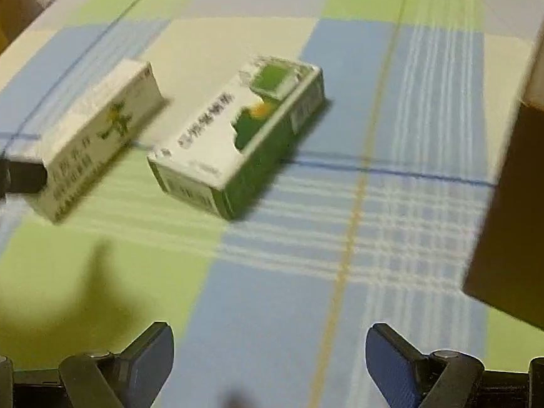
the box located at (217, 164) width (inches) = 2.3
